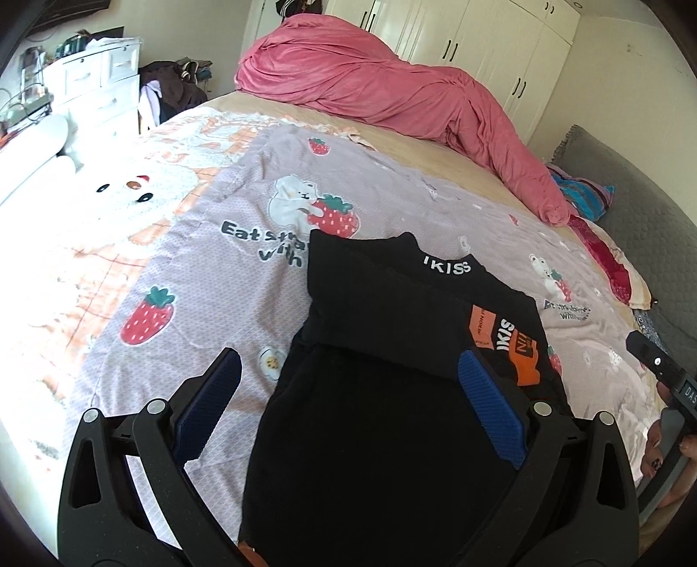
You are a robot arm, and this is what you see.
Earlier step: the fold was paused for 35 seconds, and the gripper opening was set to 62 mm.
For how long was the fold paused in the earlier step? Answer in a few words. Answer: 35 seconds
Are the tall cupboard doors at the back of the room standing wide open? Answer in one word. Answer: No
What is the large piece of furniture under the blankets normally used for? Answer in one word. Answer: Sleeping
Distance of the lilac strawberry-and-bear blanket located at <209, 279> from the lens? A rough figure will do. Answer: 0.28 m
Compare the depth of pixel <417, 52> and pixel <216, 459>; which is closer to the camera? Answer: Pixel <216, 459>
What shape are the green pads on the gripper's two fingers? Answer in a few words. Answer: The pads are blue, and rounded ovals
